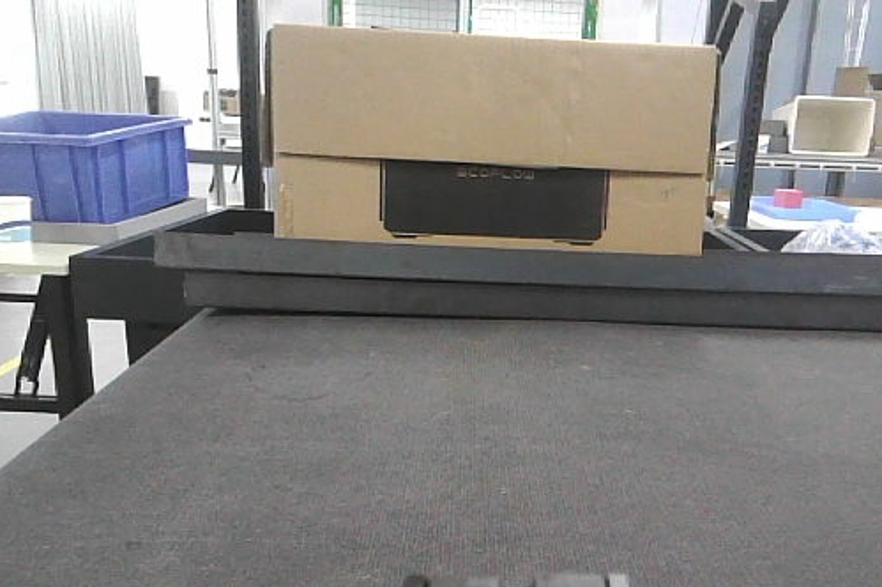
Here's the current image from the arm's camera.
> Given the blue plastic bin near column 92, row 168 and the cardboard box near column 423, row 137, return the one closer to the camera.
[A] the cardboard box
[B] the blue plastic bin
A
> Any idea how wide the cardboard box near column 423, row 137 is?
[A] 4.0 in
[B] 1.9 in
[C] 8.1 in
[D] 0.9 in
C
> real length of the cardboard box near column 423, row 137?
[A] 9.6 in
[B] 56.3 in
[C] 17.4 in
[D] 31.3 in
C
